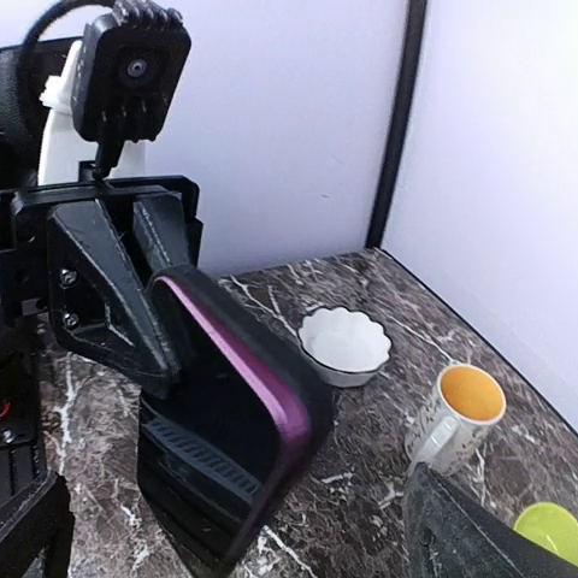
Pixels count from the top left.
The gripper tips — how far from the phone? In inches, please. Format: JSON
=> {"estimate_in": 0.8}
